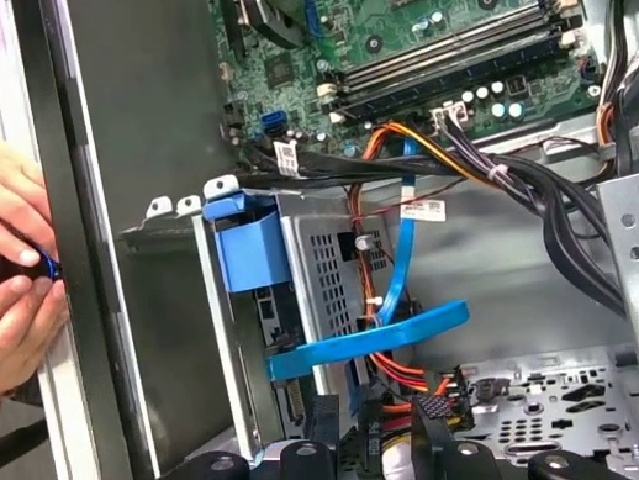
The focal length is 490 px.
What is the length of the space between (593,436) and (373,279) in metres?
0.13

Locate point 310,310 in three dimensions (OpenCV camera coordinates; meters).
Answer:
(-0.004, 0.029, 0.208)

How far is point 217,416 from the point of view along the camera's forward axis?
28.0cm

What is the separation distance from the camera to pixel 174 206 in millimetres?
221

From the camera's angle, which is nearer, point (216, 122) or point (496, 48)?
point (496, 48)

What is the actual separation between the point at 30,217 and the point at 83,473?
24.8 centimetres

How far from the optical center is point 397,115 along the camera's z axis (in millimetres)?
309

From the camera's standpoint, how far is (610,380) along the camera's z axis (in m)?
0.26

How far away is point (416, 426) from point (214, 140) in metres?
0.25

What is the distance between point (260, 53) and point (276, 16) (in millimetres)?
65

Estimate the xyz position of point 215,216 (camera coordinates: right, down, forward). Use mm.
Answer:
(-43, -10, 205)

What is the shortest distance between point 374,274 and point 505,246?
0.308 feet

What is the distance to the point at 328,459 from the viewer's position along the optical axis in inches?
4.38

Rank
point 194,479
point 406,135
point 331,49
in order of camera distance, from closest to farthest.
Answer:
point 194,479 → point 406,135 → point 331,49

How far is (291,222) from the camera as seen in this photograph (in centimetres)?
21.0

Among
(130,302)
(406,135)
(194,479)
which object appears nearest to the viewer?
(194,479)

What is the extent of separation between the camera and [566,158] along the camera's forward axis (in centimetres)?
28.7

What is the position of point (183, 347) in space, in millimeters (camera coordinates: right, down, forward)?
(-72, 57, 267)

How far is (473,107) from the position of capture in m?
0.29

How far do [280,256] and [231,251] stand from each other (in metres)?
0.02

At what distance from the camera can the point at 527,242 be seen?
30.4 cm

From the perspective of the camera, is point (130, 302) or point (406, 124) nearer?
point (130, 302)

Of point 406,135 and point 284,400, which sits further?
point 406,135
